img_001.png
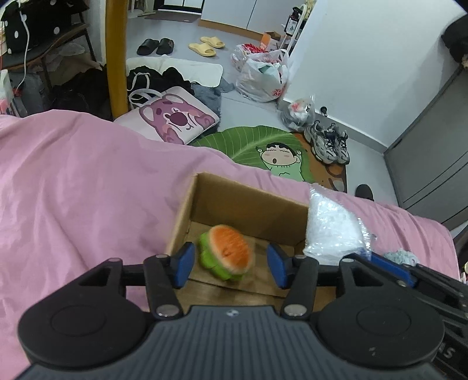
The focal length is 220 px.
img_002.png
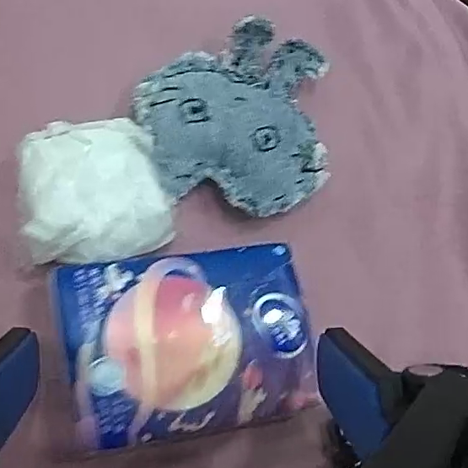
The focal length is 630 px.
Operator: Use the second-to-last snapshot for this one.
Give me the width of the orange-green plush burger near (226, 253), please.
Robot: 2.4 inches.
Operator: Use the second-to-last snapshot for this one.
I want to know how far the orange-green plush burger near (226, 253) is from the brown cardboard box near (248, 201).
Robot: 2.2 inches.
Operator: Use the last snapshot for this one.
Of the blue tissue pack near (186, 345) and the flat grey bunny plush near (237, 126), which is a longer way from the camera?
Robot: The flat grey bunny plush.
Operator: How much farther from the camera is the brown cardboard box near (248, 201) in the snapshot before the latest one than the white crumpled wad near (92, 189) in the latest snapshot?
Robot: 1.7 inches.
